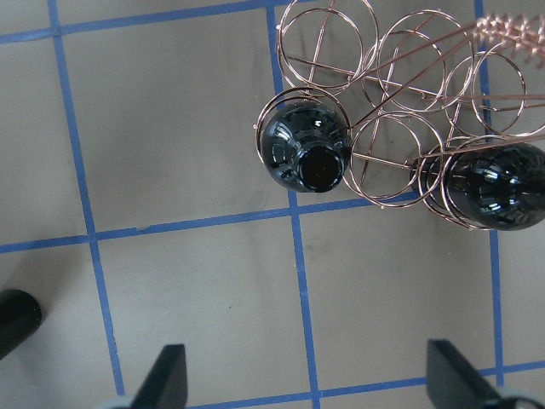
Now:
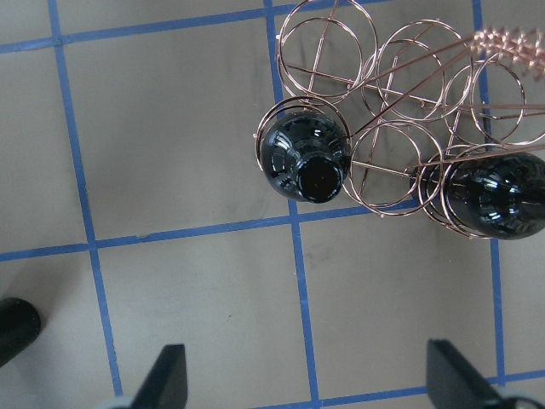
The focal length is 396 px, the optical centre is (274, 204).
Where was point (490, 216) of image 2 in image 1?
[490, 206]
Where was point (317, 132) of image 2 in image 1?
[317, 123]
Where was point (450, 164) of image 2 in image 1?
[450, 156]
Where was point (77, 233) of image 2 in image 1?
[76, 225]
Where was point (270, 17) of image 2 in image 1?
[270, 7]
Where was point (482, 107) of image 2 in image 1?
[482, 99]
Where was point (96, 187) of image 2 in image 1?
[96, 178]
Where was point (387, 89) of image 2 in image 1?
[387, 80]
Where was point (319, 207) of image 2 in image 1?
[319, 199]
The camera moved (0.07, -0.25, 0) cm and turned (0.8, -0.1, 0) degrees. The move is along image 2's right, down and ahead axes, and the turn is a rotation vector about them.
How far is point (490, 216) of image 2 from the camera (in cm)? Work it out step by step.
Match in image 1: (490, 206)
Lens distortion: small
Without the rotation = (490, 206) rotated by (-0.8, 0.1, 0) degrees = (491, 212)
Parallax in y = 212 - 216 = -4 px, too small to triangulate
Depth by eye: about 30.5 cm
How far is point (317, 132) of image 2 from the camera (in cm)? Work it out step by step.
Match in image 1: (317, 123)
Lens distortion: small
Without the rotation = (317, 123) rotated by (-0.8, 0.1, 0) degrees = (318, 129)
Parallax in y = 129 - 132 = -3 px, too small to triangulate
Depth by eye: about 29.4 cm
